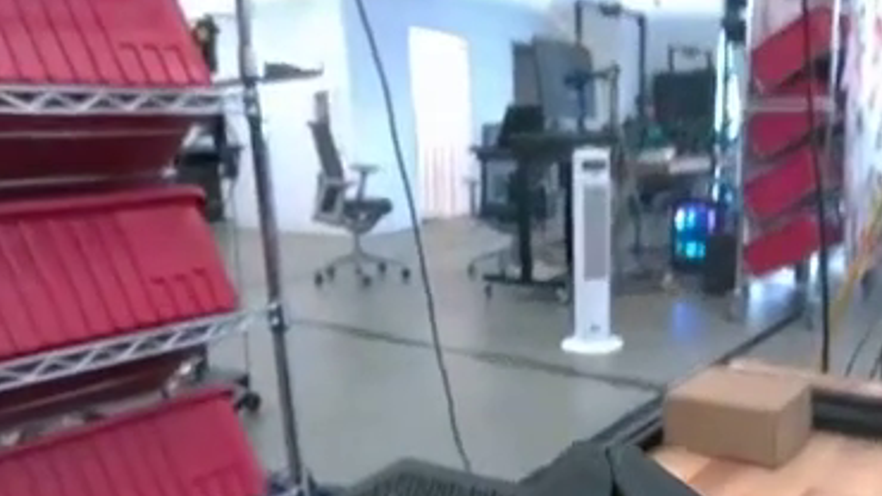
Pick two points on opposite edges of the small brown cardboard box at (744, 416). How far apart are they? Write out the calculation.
True size ≈ 13.0 cm
Opposite edges: (663, 410), (808, 422)
Size in the image = √((808 − 663)² + (422 − 410)²) = 145 px
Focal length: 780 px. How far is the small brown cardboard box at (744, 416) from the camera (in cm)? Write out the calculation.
Distance from the camera = focal length × true size ÷ size in the image = 780 × 13.0 ÷ 145 = 69.9 cm
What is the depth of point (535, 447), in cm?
274.4
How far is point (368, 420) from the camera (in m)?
3.021
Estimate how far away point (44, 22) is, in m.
0.999
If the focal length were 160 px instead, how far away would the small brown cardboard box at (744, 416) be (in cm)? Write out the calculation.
Distance from the camera = focal length × true size ÷ size in the image = 160 × 13.0 ÷ 145 = 14.3 cm
